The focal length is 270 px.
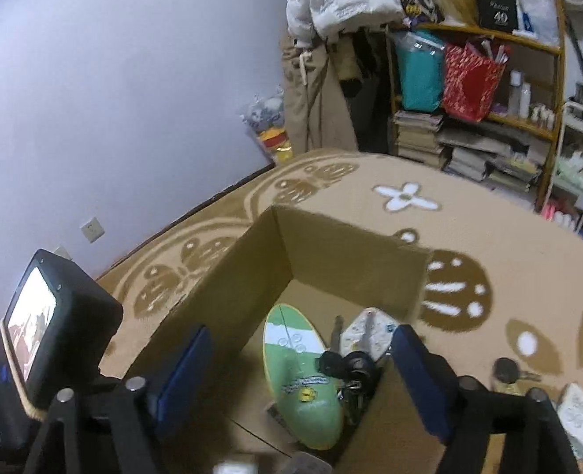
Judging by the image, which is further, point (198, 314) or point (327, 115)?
point (327, 115)

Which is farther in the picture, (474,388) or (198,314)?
(198,314)

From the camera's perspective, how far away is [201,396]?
0.218 meters

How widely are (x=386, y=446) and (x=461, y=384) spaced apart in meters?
0.164

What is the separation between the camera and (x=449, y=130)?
3.016ft

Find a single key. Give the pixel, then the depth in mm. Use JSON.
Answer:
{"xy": [509, 372], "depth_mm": 169}

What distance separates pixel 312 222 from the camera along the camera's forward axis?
23.1cm

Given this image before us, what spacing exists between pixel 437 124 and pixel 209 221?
36.04 inches

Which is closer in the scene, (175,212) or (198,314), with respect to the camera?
(198,314)

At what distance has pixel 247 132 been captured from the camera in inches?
49.64

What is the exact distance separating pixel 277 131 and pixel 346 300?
3.496ft

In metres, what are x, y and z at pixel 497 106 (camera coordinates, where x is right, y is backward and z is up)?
(0.757, -0.709, 0.506)

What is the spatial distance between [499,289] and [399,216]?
176 mm

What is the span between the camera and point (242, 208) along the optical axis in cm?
49.3

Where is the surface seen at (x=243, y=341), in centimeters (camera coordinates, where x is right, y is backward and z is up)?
(-4.9, -25.5, -10.3)

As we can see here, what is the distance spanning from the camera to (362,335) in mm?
229

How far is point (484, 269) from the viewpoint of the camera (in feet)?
0.877

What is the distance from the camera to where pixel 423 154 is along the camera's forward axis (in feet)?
3.313
